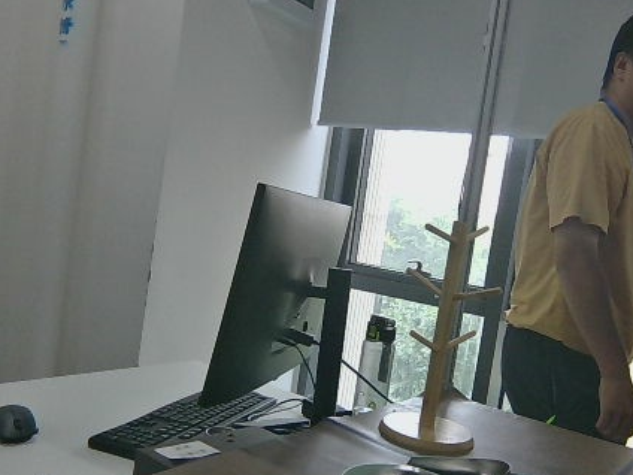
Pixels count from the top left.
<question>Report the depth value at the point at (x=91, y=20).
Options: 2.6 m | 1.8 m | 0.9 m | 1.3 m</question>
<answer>2.6 m</answer>
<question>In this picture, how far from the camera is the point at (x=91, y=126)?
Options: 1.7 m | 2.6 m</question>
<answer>2.6 m</answer>
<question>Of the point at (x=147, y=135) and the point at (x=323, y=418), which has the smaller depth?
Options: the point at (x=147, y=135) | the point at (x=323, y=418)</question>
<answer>the point at (x=323, y=418)</answer>
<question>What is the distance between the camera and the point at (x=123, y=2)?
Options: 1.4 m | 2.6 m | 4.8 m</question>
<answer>2.6 m</answer>
